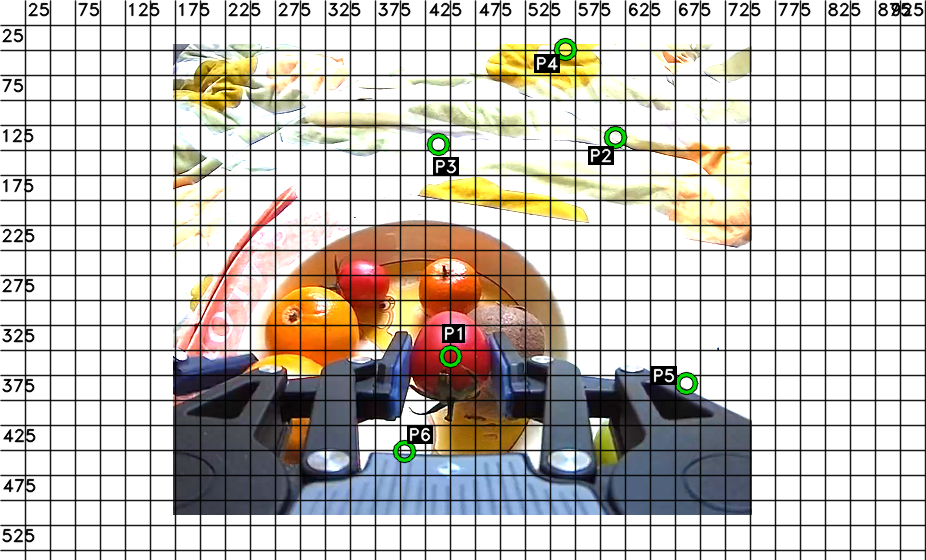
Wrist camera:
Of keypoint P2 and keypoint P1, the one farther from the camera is keypoint P2.
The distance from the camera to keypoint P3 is 69.4 cm.
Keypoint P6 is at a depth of 21.2 cm.
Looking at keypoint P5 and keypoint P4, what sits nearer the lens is keypoint P5.
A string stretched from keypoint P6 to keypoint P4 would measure 82.5 cm.
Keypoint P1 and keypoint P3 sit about 62.2 cm from each other.
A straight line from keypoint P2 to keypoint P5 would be 55.4 cm long.
